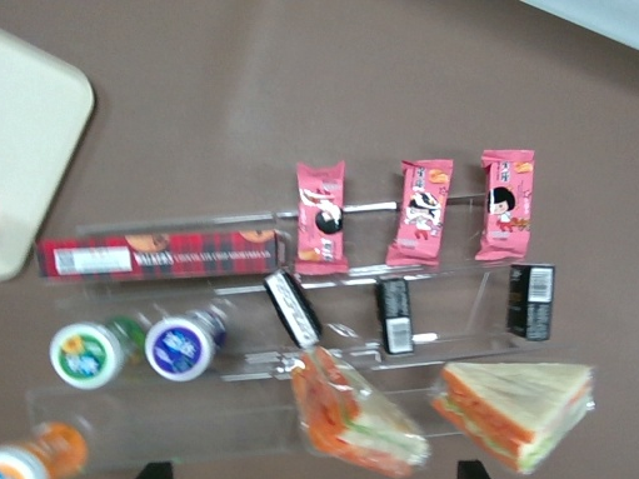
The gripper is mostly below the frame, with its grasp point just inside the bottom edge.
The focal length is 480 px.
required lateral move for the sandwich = Right.
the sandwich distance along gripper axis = 8.4 inches.
